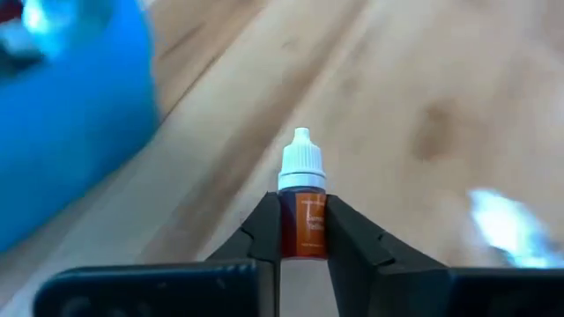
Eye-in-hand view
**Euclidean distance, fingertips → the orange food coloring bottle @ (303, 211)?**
0.017 metres

